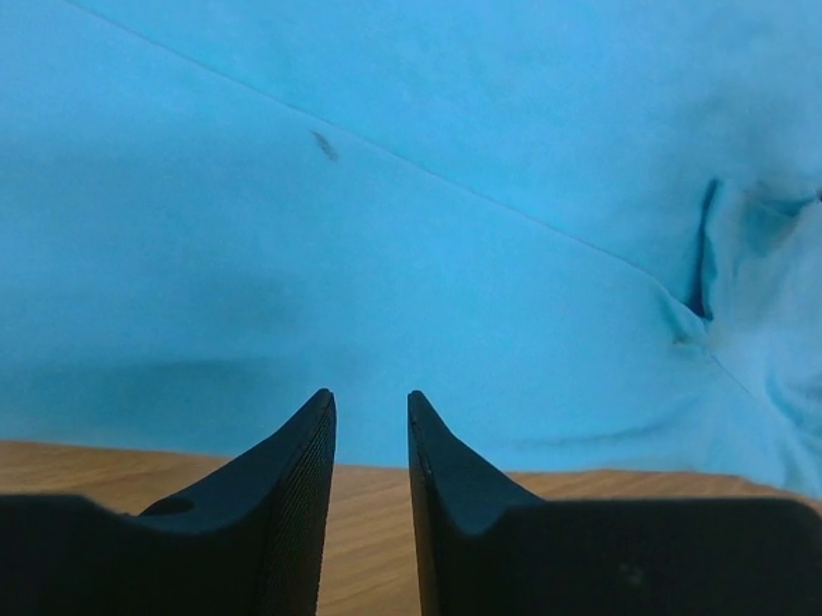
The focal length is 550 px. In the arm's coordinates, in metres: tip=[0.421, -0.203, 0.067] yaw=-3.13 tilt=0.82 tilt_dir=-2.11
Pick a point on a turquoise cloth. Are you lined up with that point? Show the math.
Turquoise cloth: at (526, 206)
Where the gripper would land if it went straight down: (304, 363)
Error right in the picture ≈ 0.095 m
Error up in the picture ≈ 0.054 m
Picture right, in the arm's axes = (cos(yaw), sin(yaw)) = (cos(-3.13), sin(-3.13)) = (-1.000, -0.012)
Picture up, in the arm's axes = (-sin(yaw), cos(yaw)) = (0.012, -1.000)
Move = error right × picture right + error up × picture up = 0.095 × (-1.000, -0.012) + 0.054 × (0.012, -1.000) = (-0.094, -0.055) m
Goal = tip + move = (0.421, -0.203) + (-0.094, -0.055) = (0.327, -0.258) m
Distance to move = √((-0.094)² + (-0.055)²) = 0.109 m
Lined up (within 0.02 m)? 0.109 ≥ 0.02, so no
